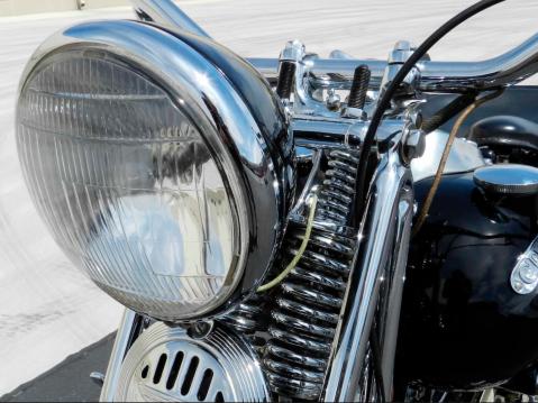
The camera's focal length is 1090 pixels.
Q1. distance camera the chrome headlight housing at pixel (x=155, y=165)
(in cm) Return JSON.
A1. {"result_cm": 70.2}

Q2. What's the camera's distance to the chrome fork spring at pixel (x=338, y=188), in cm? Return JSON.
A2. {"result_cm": 88.1}

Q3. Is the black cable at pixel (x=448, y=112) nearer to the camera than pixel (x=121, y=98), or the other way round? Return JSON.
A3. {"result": "pixel (x=121, y=98)"}

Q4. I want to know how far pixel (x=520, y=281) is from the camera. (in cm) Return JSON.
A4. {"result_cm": 89.1}

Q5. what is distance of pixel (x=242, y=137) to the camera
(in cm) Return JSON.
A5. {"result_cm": 67.8}

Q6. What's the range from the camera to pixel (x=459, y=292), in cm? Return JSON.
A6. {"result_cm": 89.3}

